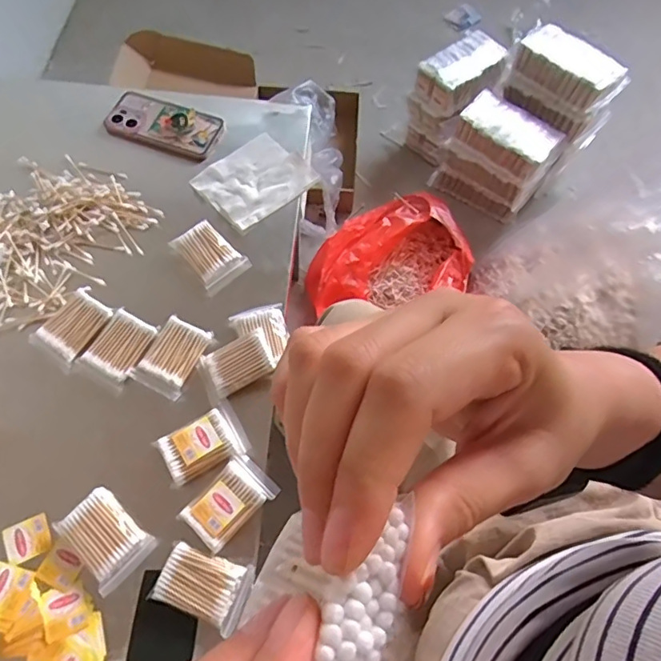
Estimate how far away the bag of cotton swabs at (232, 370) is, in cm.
60.6
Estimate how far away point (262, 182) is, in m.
0.741
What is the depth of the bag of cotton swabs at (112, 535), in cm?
54.2
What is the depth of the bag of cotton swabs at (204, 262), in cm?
67.7
